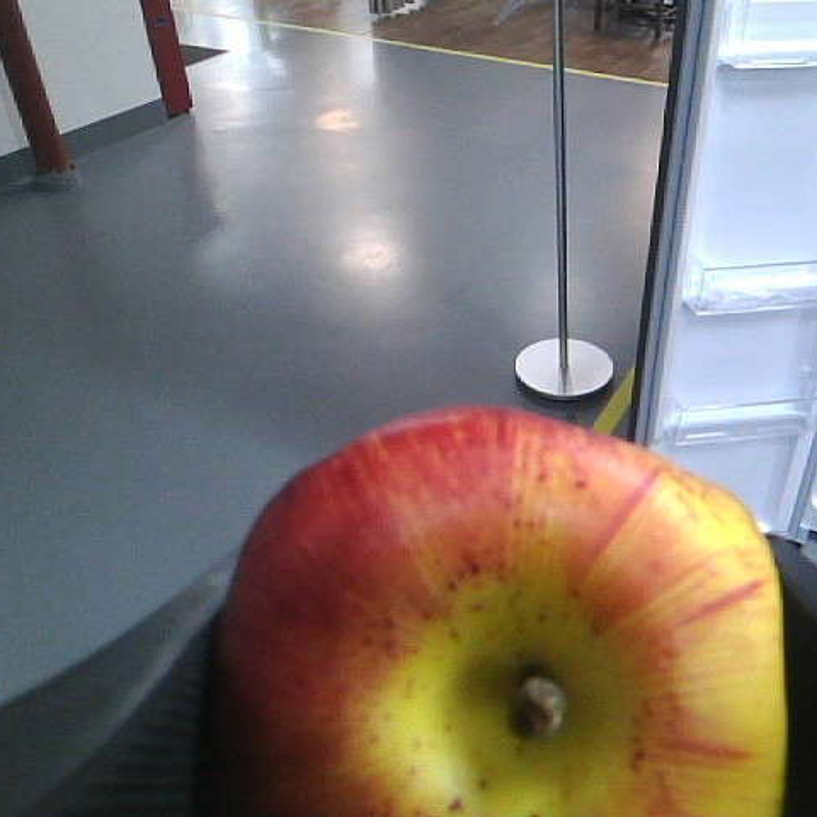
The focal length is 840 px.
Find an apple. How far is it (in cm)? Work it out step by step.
Pixel: (494, 613)
Edge pixels: (223, 611), (780, 611)
Apparent span = 780 − 223 = 557 px
Actual span ≈ 6.2 cm
Depth = focal length × actual span ÷ apparent span = 840 × 6.2 ÷ 557 = 9.4 cm
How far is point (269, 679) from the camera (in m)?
0.089
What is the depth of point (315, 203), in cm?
329.9
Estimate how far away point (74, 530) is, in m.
1.872
